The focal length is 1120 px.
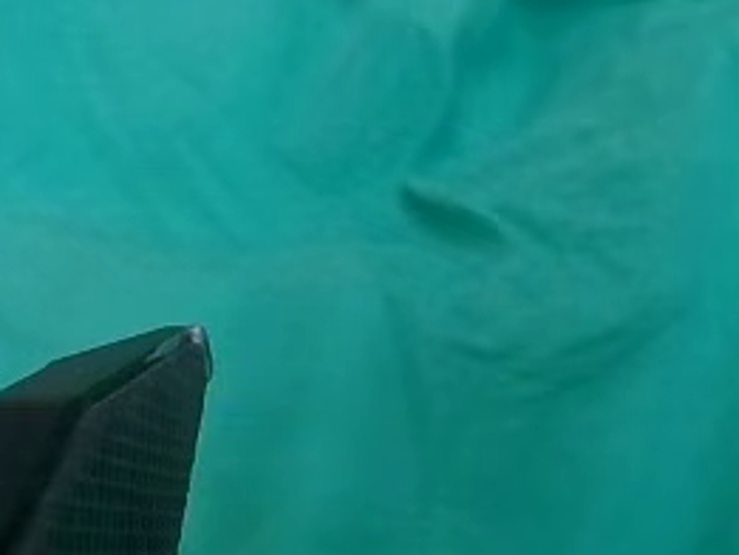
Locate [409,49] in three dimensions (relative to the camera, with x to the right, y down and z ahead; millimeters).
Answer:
(8, -42, 205)

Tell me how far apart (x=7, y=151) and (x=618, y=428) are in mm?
126

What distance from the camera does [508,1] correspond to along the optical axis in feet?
0.69

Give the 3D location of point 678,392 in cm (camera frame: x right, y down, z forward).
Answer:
(4.8, 1.8, 16.8)

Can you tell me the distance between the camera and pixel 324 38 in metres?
0.21

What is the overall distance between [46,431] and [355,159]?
0.437ft

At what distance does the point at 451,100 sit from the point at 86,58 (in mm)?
73

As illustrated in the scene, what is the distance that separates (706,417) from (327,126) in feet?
0.28

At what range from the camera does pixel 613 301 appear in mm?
175

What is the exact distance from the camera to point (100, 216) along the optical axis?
0.21 m

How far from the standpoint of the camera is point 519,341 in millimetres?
178

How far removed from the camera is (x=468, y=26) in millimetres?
206

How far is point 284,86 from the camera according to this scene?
0.21m

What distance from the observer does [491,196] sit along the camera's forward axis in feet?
0.62

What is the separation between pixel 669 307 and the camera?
0.17 metres

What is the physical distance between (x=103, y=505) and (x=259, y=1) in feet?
0.52

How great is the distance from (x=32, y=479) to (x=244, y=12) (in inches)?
6.39

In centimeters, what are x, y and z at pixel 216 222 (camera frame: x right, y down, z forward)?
(-2.7, -1.0, 20.5)
